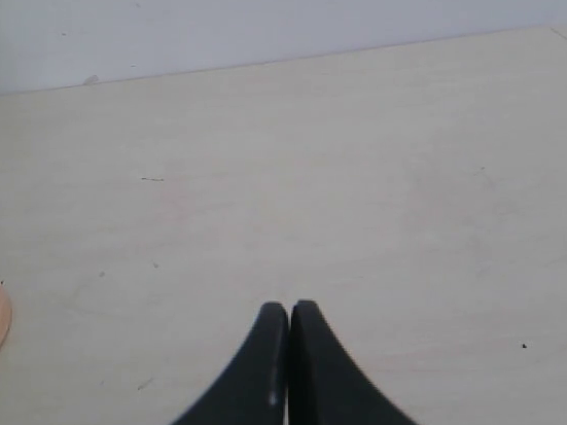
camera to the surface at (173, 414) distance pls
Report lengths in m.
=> About 0.28 metres from the camera.
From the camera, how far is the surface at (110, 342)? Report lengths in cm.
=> Close to 33 centimetres.
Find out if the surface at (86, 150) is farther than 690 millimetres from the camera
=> Nope
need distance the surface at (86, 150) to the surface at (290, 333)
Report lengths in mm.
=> They're about 478 millimetres apart.
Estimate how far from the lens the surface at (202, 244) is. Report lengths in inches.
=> I'd estimate 15 inches.
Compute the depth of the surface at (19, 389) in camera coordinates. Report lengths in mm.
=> Depth: 308 millimetres.
